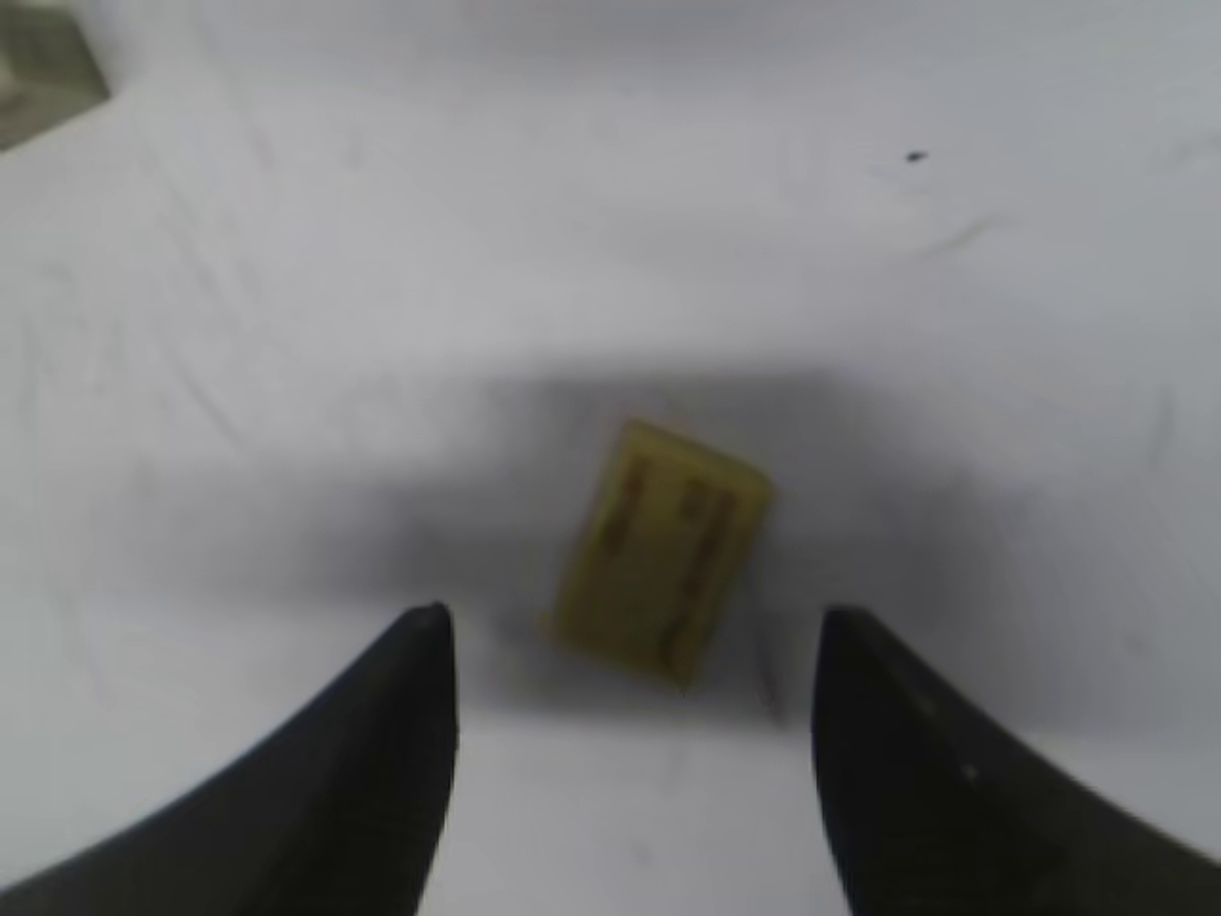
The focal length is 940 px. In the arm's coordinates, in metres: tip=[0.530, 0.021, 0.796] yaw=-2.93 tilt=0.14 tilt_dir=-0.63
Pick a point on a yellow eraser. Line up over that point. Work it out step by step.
Yellow eraser: at (664, 552)
Spot straight below the gripper: (643, 627)
Gap right in the picture ≈ 0.003 m
Gap up in the picture ≈ 0.012 m
Picture right, in the arm's axes = (cos(yaw), sin(yaw)) = (cos(-2.93), sin(-2.93)) = (-0.978, -0.210)
Picture up, in the arm's axes = (-sin(yaw), cos(yaw)) = (0.210, -0.978)
Move = gap right * picture right + gap up * picture up = 0.003 * (-0.978, -0.210) + 0.012 * (0.210, -0.978) = (0.000, -0.012) m
Goal = tip + move = (0.530, 0.021) + (0.000, -0.012) = (0.530, 0.009) m
Length of the move = sqrt(0.000^2 + (-0.012)^2) = 0.012 m
Lined up before the move (within 0.02 m)? 0.012 < 0.02, so yes
